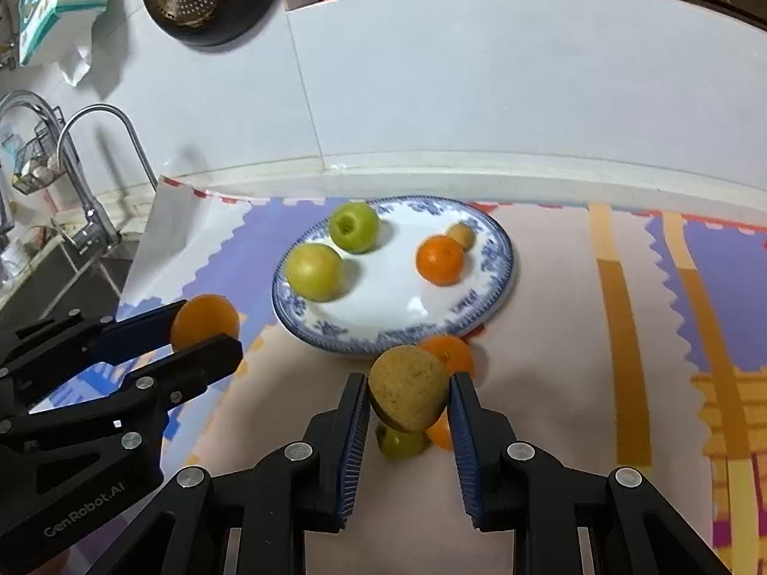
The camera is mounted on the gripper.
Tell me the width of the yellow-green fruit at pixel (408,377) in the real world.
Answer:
2.6cm
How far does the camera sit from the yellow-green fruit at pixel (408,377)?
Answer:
10.9cm
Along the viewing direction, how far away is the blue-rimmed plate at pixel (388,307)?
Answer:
29.6cm
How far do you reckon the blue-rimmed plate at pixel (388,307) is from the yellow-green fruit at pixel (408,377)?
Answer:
18.8cm
